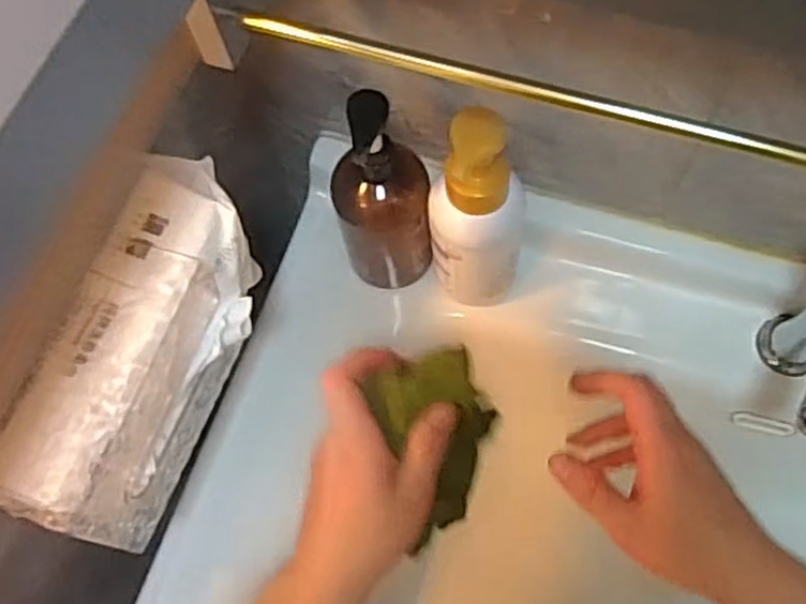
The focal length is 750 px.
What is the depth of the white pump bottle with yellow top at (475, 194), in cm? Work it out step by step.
Opposite edges: (475, 107), (475, 305)
True size ≈ 15.0 cm
Apparent size = 305 - 107 = 198 px
Depth = focal length · true size / apparent size = 750 · 15.0 / 198 = 56.8 cm
